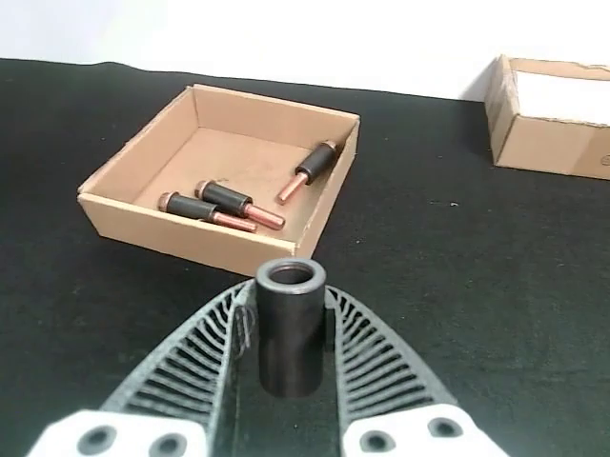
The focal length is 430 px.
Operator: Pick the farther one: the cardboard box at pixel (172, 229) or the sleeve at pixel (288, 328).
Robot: cardboard box
